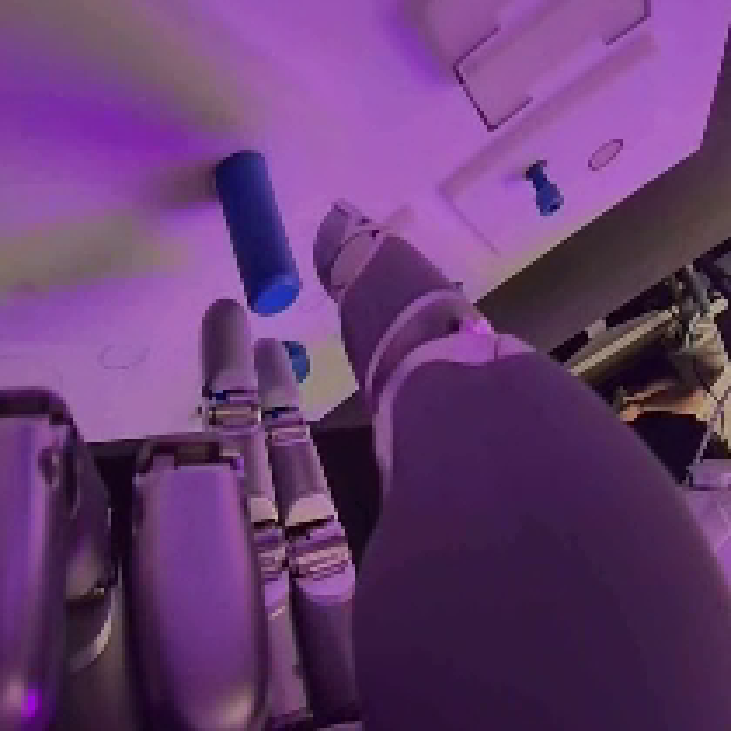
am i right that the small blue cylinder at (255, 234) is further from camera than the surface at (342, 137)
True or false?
false
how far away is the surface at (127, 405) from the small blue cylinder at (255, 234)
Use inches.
approx 6.4 inches
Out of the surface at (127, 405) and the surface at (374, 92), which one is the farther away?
The surface at (127, 405) is farther.
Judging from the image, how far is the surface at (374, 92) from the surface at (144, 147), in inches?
3.0 inches or so.
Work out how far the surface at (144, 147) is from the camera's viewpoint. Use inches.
Close to 5.2 inches.
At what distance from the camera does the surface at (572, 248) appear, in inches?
Depth: 14.5 inches.
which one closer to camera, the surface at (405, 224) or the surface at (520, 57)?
The surface at (520, 57) is nearer the lens.
